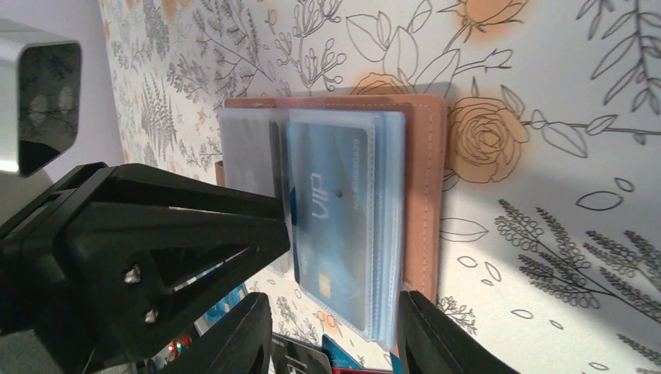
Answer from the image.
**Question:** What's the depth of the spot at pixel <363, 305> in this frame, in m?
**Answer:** about 0.137 metres

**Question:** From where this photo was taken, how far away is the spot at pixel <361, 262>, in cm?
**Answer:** about 13.3 centimetres

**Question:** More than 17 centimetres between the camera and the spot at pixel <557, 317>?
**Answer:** no

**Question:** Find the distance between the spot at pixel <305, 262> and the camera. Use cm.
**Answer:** about 16.8 centimetres

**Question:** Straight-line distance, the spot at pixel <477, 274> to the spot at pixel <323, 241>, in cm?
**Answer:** about 6.6 centimetres

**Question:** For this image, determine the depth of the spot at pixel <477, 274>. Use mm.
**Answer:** about 109 millimetres

